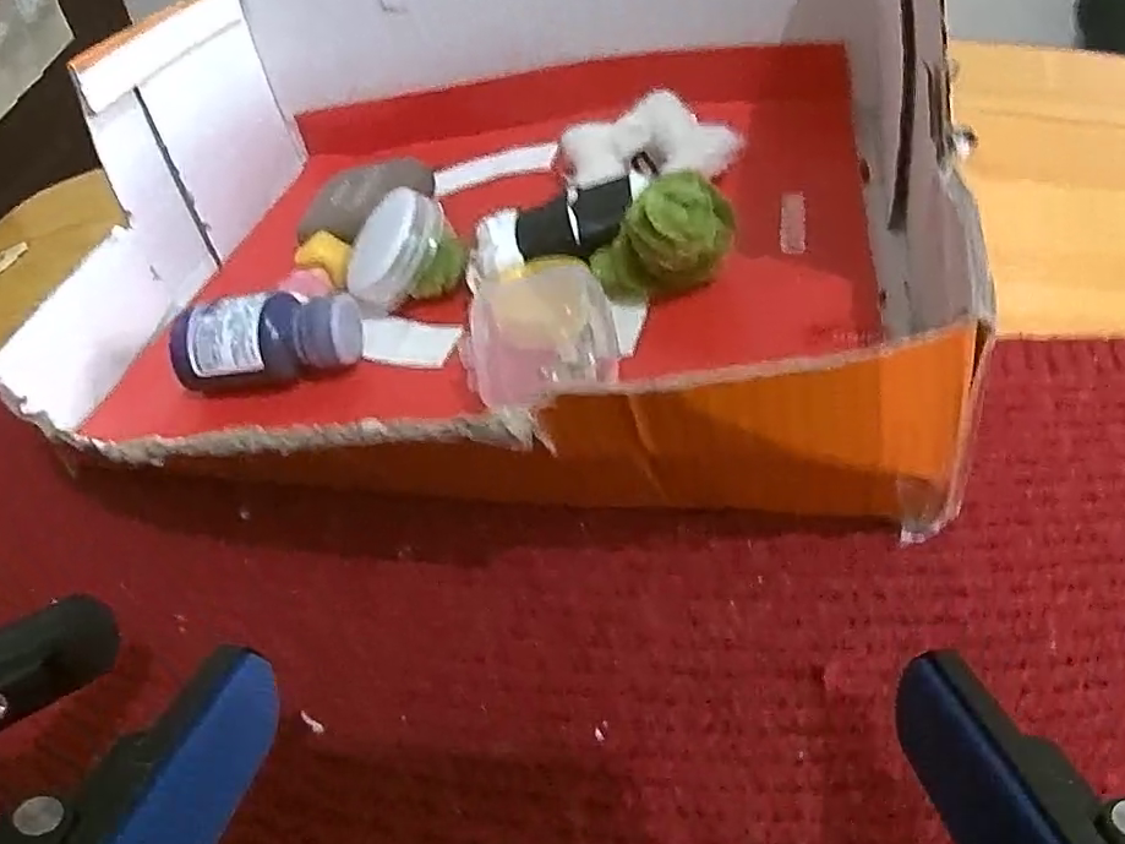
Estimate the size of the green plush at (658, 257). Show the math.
Real span ≈ 3.9 cm
Opposite edges: (629, 298), (713, 185)
Apparent span = √((713 − 629)² + (298 − 185)²) = 141 px
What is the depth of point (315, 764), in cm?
13.9
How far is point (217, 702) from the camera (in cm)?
8.8
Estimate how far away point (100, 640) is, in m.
0.14
